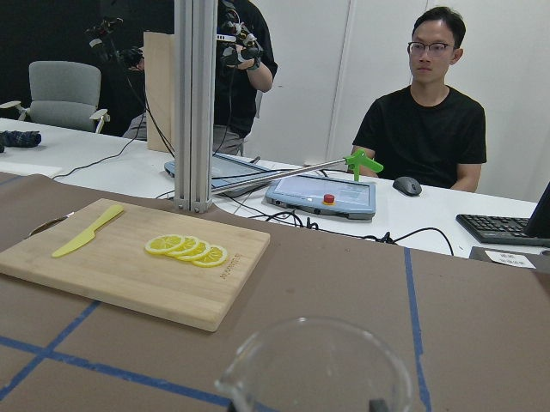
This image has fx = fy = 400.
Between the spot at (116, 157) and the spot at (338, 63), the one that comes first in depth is the spot at (116, 157).
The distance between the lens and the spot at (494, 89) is 2.30 metres.
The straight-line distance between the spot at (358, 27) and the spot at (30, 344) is 2.34 metres.
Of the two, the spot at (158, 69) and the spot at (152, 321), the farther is the spot at (158, 69).
